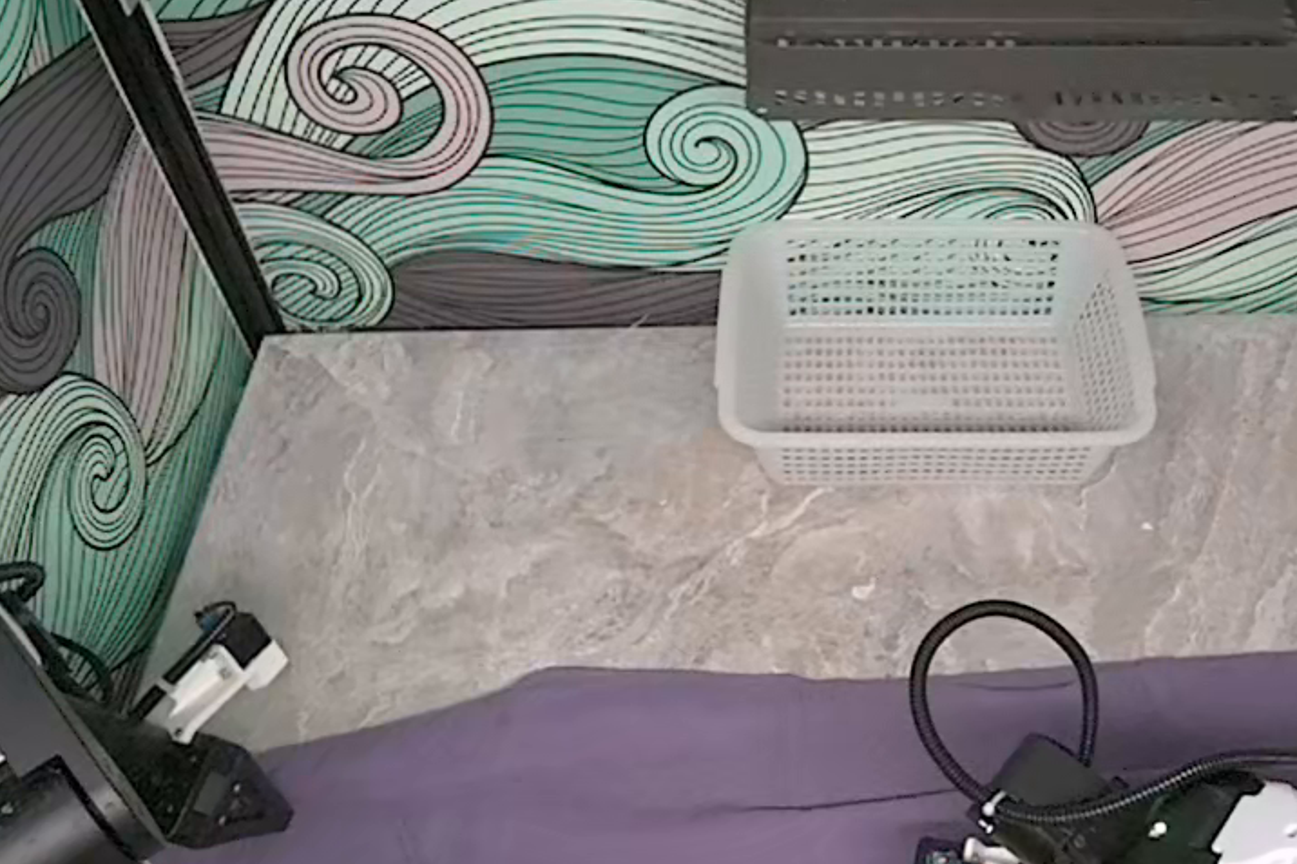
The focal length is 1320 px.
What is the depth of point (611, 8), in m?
1.033
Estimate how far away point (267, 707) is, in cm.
98.2
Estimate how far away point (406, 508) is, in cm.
110.7
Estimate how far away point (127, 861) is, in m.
0.542
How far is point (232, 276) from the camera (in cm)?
119.4
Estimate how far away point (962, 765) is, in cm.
71.3
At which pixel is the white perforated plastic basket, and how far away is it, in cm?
(845, 352), 121.9 cm
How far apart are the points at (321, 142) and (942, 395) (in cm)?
58.0
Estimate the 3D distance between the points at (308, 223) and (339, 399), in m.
0.161
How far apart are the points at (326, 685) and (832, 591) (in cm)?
39.3
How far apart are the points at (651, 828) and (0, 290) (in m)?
0.579
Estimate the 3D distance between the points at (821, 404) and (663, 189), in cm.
23.6
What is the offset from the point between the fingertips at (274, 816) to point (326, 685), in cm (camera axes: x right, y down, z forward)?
0.5, -7.6, 8.2
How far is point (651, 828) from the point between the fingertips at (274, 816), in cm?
26.3
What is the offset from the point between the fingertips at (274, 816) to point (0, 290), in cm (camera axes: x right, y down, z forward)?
-18.0, -36.4, -1.7
